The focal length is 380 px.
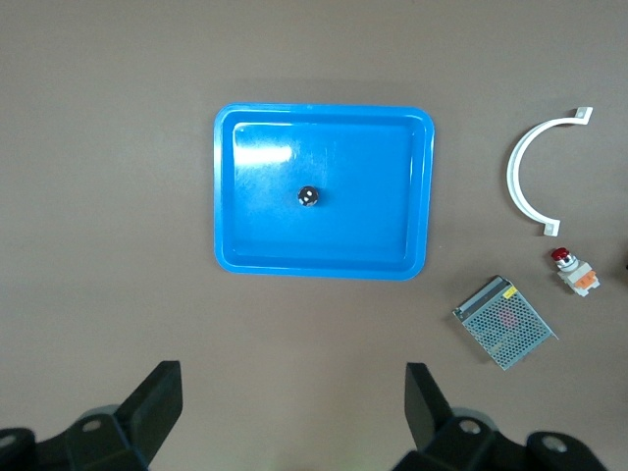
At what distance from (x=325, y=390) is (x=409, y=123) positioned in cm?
46.9

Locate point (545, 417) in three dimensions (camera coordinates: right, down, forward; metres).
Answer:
(0.399, 0.311, 0.660)

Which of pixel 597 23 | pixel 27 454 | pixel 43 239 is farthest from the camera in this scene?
pixel 43 239

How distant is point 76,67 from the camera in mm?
601

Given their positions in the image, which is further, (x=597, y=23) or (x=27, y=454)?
(x=597, y=23)

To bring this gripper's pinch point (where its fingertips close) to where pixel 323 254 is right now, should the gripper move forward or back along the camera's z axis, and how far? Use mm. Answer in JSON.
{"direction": "forward", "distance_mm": 467}

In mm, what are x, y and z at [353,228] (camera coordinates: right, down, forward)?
(60, -19, 622)

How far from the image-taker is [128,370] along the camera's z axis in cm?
67.7

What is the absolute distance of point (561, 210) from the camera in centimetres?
60.5

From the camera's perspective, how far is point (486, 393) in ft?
2.156

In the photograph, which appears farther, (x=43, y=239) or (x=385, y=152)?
(x=43, y=239)

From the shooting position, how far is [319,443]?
68.4 cm

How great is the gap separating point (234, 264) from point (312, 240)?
133mm

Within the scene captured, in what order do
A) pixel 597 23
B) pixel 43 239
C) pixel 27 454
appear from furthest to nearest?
pixel 43 239 → pixel 597 23 → pixel 27 454

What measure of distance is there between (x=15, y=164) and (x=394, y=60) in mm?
642

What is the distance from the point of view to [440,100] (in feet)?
1.927

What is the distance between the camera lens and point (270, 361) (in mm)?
664

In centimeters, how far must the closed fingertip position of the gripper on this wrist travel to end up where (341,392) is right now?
54.7

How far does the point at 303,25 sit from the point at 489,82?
0.298 metres

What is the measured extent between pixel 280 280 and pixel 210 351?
0.594ft

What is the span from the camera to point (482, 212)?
0.611 metres

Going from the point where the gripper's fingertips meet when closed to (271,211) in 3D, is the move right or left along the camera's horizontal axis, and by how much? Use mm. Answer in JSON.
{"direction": "left", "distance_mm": 64}

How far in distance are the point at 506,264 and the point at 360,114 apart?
13.39 inches

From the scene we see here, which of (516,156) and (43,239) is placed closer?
(516,156)

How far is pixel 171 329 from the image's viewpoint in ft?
2.172

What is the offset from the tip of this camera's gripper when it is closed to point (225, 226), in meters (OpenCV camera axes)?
(-0.137, -0.084, 0.446)

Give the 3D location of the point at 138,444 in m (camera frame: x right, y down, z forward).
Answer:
(-0.054, 0.063, 0.115)
